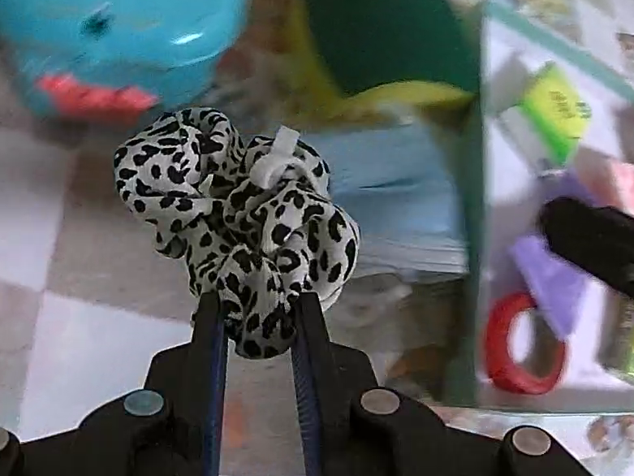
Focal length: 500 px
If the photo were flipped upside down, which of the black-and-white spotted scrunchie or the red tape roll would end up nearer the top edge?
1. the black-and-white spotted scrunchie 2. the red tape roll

2

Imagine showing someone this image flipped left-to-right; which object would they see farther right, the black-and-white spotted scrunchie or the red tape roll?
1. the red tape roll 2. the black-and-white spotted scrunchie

2

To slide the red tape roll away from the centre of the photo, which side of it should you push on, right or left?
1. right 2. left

2

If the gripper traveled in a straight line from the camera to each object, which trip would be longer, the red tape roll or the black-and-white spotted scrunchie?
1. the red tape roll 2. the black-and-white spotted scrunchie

1

